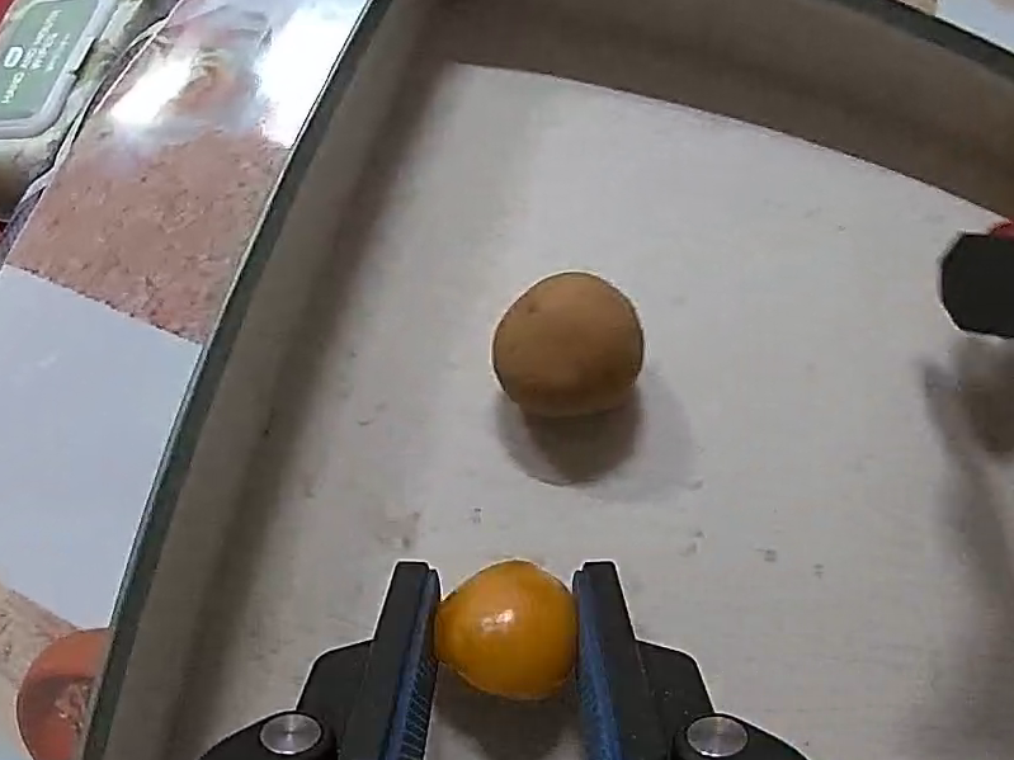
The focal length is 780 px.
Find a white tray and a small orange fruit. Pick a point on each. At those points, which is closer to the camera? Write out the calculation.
White tray: pixel (754, 65), depth ~ 16.8 cm
Small orange fruit: pixel (507, 629), depth ~ 10.5 cm
Compare the depths: 10.5 < 16.8
Answer: small orange fruit
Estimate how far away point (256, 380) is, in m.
0.130
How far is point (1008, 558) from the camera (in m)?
0.138
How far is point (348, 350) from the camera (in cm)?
14.6
